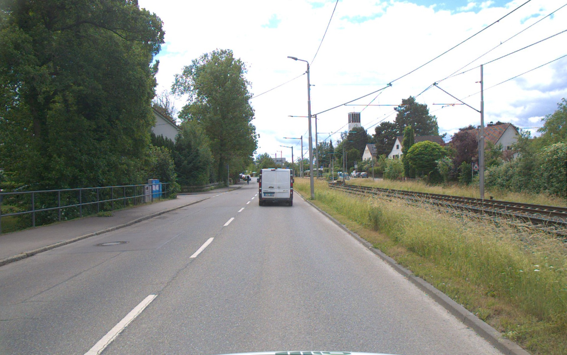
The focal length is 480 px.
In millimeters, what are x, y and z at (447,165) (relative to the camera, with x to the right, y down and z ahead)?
(18929, -1041, 56552)

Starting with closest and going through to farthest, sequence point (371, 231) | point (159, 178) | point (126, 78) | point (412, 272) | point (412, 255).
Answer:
point (412, 272) → point (412, 255) → point (371, 231) → point (126, 78) → point (159, 178)

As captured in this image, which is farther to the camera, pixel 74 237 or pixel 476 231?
pixel 74 237

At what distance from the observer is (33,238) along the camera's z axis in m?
12.9

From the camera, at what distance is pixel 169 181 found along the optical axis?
1417 inches

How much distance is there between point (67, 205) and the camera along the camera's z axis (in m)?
20.3

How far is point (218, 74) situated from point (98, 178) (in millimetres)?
48014

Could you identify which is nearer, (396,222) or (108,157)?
(396,222)

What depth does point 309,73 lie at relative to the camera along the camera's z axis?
31637 millimetres

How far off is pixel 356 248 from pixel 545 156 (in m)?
32.3

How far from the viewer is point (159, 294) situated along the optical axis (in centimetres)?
622

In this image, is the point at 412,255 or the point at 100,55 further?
the point at 100,55

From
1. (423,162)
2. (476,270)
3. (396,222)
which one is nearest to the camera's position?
(476,270)

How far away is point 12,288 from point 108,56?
13.3 meters

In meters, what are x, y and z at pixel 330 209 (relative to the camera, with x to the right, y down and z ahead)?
(1.91, 1.48, 21.39)

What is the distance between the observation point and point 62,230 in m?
15.0

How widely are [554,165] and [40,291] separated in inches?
1441

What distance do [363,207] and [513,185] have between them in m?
31.0

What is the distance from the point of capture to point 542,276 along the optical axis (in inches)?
199

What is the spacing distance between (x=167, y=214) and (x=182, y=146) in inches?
1330

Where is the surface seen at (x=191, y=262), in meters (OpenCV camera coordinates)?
(-1.75, 1.51, 8.58)

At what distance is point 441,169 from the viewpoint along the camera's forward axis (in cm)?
5829

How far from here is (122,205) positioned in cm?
2655
